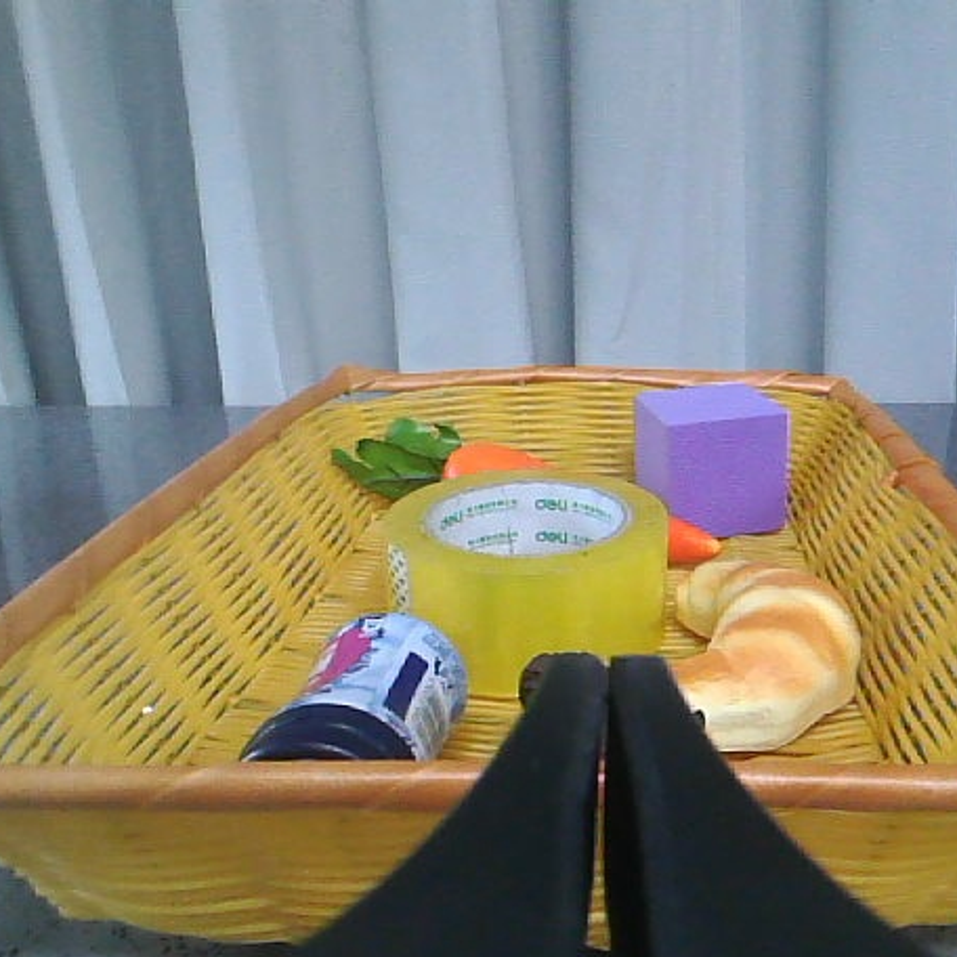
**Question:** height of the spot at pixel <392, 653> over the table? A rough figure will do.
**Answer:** 55 millimetres.

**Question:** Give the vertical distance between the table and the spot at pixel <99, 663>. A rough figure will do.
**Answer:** 54 millimetres.

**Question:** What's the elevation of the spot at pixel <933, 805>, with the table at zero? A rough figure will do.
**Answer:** 72 millimetres.

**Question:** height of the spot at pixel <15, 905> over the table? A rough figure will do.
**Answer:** 0 millimetres.

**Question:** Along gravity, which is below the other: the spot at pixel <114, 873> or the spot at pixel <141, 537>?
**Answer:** The spot at pixel <114, 873>.

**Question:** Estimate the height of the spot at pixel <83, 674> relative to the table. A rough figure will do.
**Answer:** 55 millimetres.

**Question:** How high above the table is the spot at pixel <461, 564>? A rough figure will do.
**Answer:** 55 millimetres.

